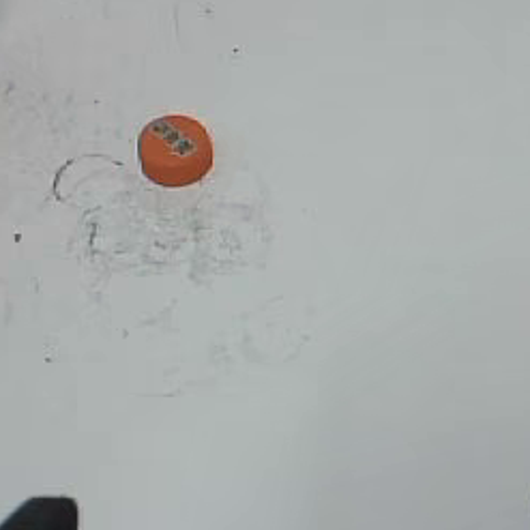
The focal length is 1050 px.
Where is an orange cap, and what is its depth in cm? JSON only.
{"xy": [177, 144], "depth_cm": 41.7}
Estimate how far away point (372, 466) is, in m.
0.36
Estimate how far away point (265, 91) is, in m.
0.45
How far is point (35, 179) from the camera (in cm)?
42.4
